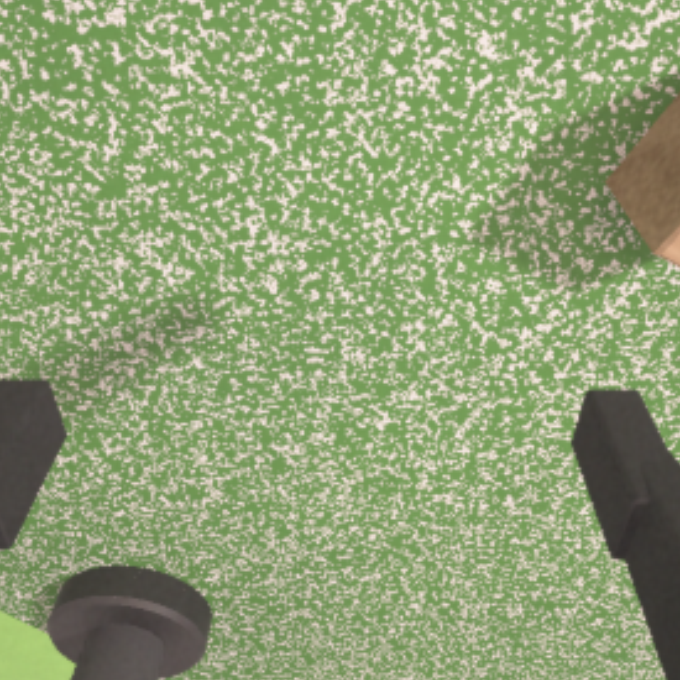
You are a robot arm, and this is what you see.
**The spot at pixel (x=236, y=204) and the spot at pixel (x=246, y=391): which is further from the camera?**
The spot at pixel (x=246, y=391)

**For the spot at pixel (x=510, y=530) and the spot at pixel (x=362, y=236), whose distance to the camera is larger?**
The spot at pixel (x=510, y=530)

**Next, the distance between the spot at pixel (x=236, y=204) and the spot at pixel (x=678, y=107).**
About 14.8 cm

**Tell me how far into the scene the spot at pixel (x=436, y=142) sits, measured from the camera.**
About 20.7 cm

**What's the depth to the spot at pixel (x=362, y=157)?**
About 21.2 cm

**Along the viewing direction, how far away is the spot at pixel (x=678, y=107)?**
About 19.0 cm

